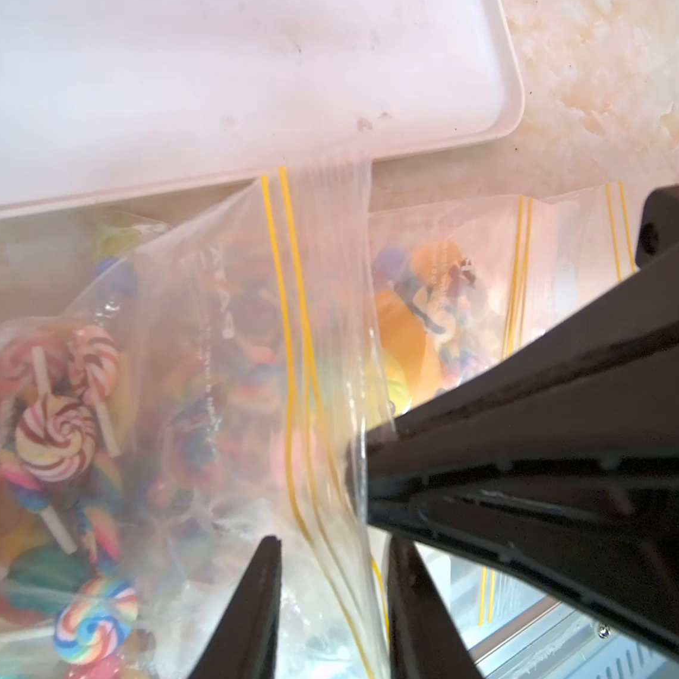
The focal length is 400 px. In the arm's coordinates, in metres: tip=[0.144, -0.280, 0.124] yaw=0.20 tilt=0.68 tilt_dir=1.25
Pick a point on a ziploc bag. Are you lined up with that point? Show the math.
Ziploc bag: at (42, 477)
Going straight down, the gripper lands at: (242, 457)
Error right in the image: about -0.074 m
Error up in the image: about 0.008 m (measured in the arm's xy plane; from this camera angle, the point appears below the landing spot)
Image right, in the arm's axes = (cos(yaw), sin(yaw)) = (cos(0.20), sin(0.20)) = (0.980, 0.199)
Image up, in the arm's axes = (-sin(yaw), cos(yaw)) = (-0.199, 0.980)
Move = error right * image right + error up * image up = -0.074 * (0.980, 0.199) + 0.008 * (-0.199, 0.980) = (-0.074, -0.007) m
Goal = tip + move = (0.144, -0.280) + (-0.074, -0.007) = (0.070, -0.287) m
Length of the move = sqrt((-0.074)^2 + (-0.007)^2) = 0.074 m
Lined up (within 0.02 m)? 0.074 >= 0.02, so no
